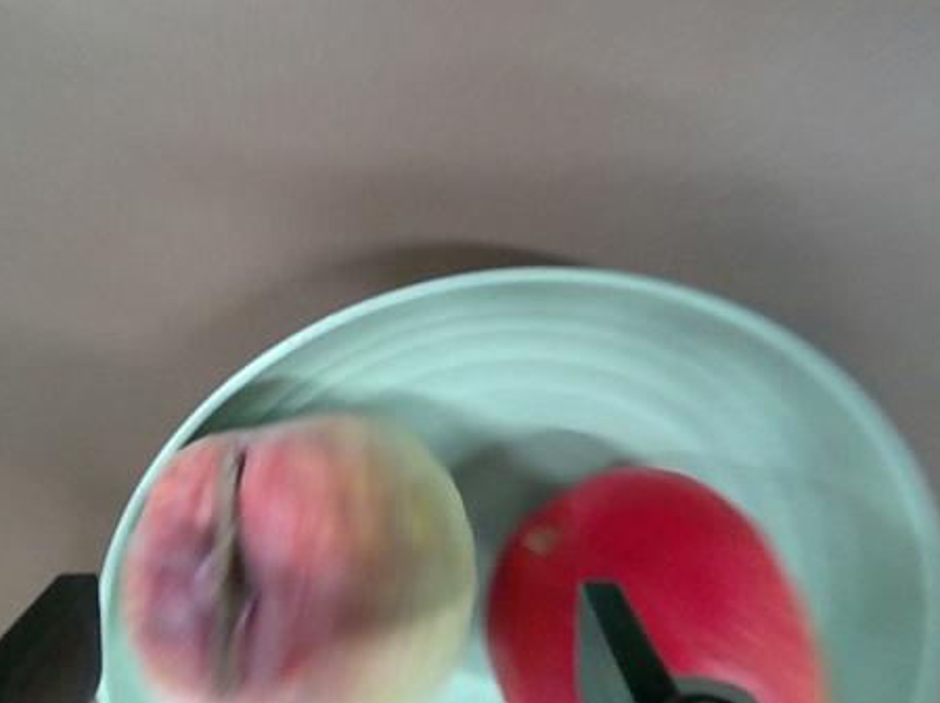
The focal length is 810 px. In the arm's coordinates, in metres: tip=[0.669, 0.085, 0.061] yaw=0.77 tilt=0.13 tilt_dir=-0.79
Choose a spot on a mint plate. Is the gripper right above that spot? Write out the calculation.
Mint plate: pixel (773, 406)
Going straight down, the gripper lands at: (347, 597)
Offset right in the image ≈ 0.111 m
Offset up in the image ≈ 0.017 m
Image right, in the arm's axes = (cos(yaw), sin(yaw)) = (cos(0.77), sin(0.77)) = (0.718, 0.696)
Image up, in the arm's axes = (-sin(yaw), cos(yaw)) = (-0.696, 0.718)
Move = offset right × image right + offset up × image up = 0.111 × (0.718, 0.696) + 0.017 × (-0.696, 0.718) = (0.068, 0.089) m
Target = tip + move = (0.669, 0.085) + (0.068, 0.089) = (0.737, 0.174) m
Length of the move = √(0.068² + 0.089²) = 0.112 m
Lined up (within 0.02 m)? 0.112 ≥ 0.02, so no
